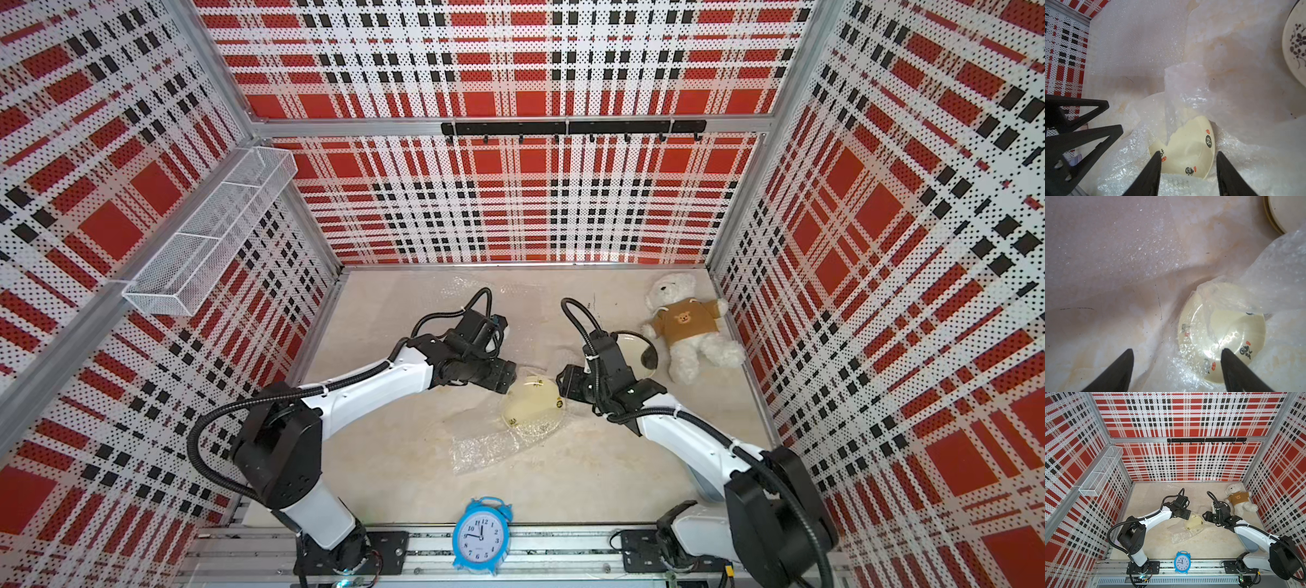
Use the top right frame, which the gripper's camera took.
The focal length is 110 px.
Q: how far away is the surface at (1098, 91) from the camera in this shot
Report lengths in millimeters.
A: Looks like 452 mm.
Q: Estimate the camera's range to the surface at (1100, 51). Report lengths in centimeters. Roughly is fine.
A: It's 49 cm away.
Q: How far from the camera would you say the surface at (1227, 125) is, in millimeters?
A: It's roughly 172 mm from the lens.
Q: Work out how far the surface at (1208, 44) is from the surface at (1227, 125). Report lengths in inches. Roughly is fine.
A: About 6 in apart.
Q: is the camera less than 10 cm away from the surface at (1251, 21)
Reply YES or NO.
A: NO.
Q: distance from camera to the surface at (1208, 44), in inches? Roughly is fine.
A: Its depth is about 8 in.
